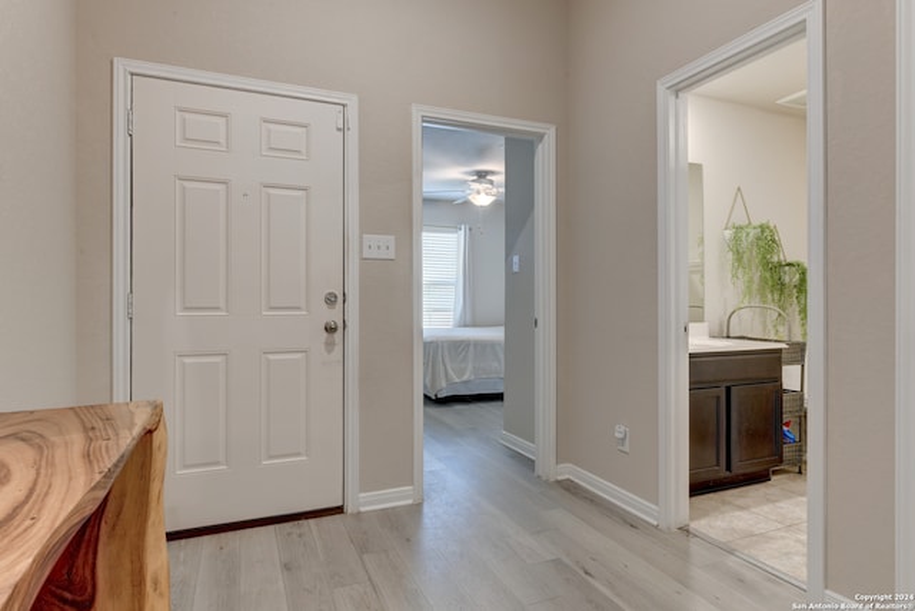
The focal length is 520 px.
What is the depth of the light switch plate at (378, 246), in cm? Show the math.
Edge pixels: (361, 246), (395, 246)
True size ≈ 16.7 cm
Size in the image = 395 - 361 = 34 px
Distance = focal length × true size / size in the image = 520 × 16.7 / 34 = 255.4 cm
